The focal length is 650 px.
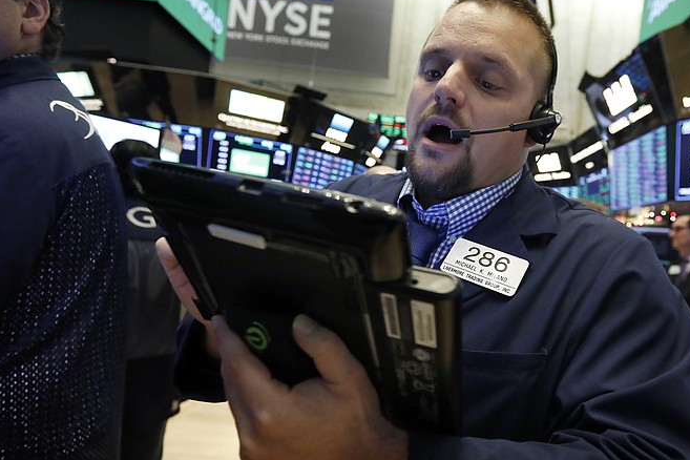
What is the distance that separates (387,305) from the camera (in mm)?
658

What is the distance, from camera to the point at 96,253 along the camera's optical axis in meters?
1.39

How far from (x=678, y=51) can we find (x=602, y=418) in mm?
3384

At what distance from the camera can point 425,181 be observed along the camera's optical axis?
1283 mm

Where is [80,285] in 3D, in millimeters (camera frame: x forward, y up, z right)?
(1345, -113, -541)

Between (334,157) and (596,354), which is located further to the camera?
(334,157)

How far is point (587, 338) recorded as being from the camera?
3.26 feet

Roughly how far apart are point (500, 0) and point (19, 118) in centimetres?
96

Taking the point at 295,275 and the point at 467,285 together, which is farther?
the point at 467,285

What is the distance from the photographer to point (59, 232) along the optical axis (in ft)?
4.26

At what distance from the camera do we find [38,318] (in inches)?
50.0

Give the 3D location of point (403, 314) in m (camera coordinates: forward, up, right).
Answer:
(0.66, -0.09, 0.06)

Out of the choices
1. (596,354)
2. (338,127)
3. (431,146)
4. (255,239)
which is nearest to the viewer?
(255,239)

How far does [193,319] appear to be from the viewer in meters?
1.15

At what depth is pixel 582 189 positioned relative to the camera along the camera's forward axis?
7.69 metres

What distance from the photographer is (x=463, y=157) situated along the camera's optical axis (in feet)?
4.12

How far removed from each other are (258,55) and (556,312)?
1244 centimetres

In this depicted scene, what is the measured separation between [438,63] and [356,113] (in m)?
12.0

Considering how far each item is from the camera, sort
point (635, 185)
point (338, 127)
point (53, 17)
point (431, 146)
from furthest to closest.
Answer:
point (338, 127) > point (635, 185) > point (53, 17) > point (431, 146)

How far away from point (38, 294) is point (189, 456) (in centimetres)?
319

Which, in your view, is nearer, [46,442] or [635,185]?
[46,442]

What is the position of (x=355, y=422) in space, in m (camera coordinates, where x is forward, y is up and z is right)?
(0.74, -0.22, 0.01)

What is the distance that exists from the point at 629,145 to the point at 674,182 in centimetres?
66
